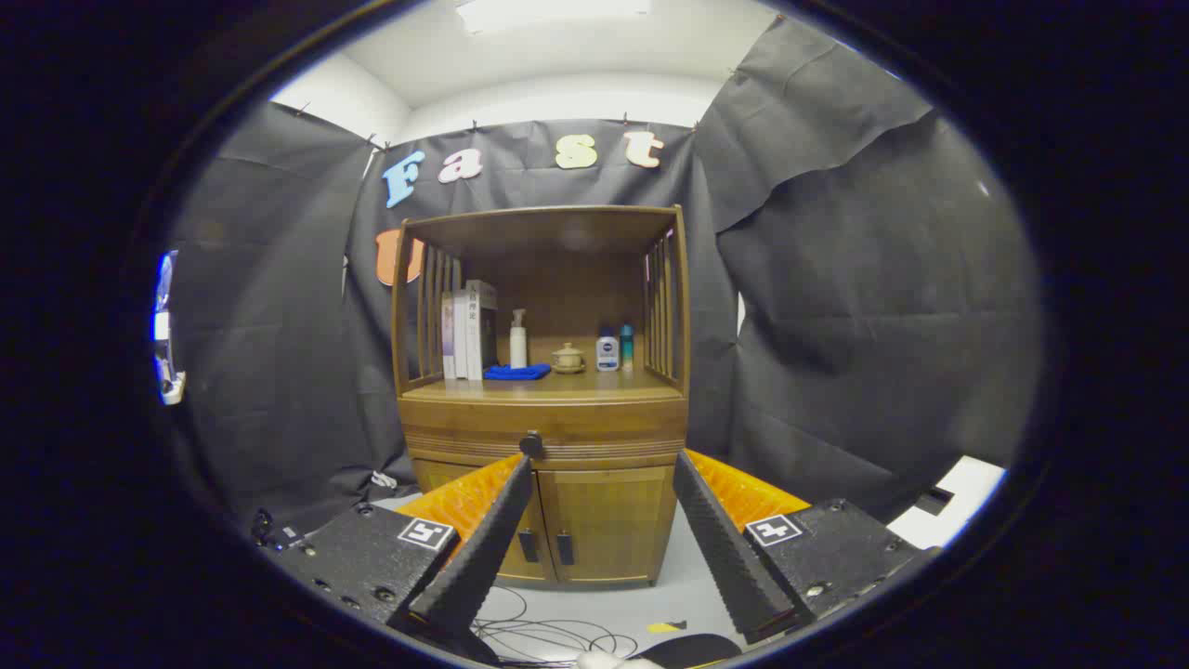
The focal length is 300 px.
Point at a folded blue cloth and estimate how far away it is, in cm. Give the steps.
Location: (516, 373)
Edge pixels: (483, 375), (550, 371)
Size in pixels = sqrt((550 - 483)^2 + (375 - 371)^2) = 67 px
Actual size ≈ 16.9 cm
Depth = focal length * actual size / size in pixels = 300 * 16.9 / 67 = 75.7 cm
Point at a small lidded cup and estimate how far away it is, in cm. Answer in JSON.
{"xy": [568, 358], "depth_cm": 78.1}
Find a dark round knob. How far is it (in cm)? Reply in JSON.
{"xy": [531, 444], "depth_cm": 46.5}
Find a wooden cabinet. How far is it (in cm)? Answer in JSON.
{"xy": [543, 409], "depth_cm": 49.3}
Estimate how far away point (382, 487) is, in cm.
91.4
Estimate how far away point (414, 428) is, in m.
0.473
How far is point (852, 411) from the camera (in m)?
0.511
